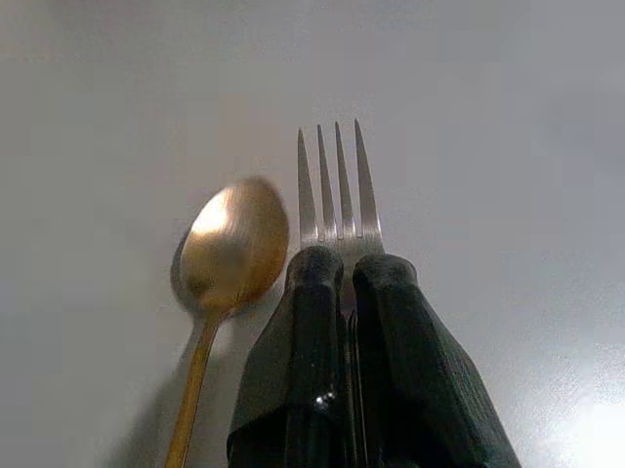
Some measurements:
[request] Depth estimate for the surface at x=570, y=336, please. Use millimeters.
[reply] 131 mm
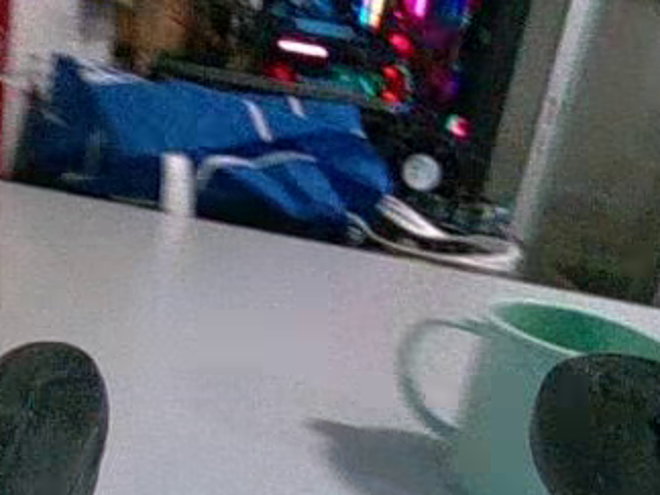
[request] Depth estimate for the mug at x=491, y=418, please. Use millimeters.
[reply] 340 mm
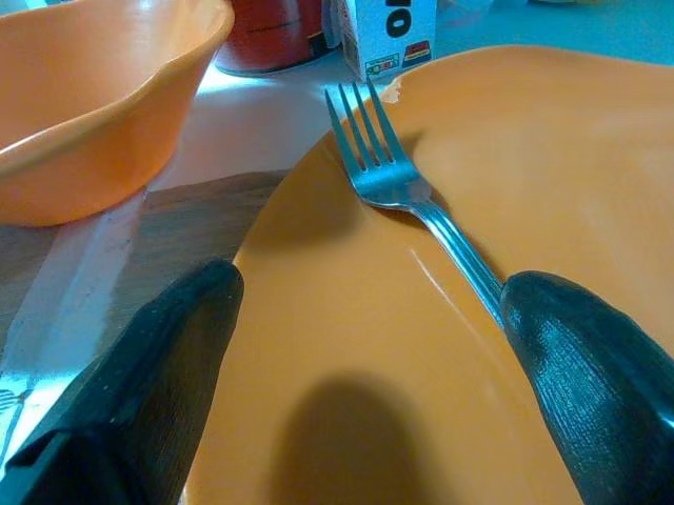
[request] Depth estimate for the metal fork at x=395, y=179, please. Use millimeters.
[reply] 153 mm
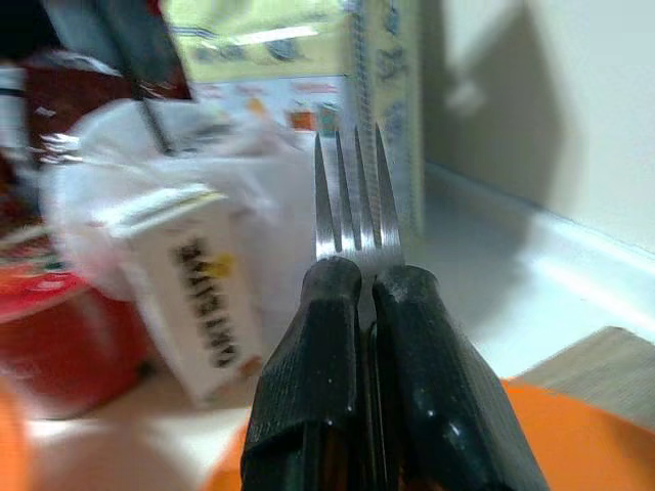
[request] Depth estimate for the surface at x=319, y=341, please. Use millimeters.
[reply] 67 mm
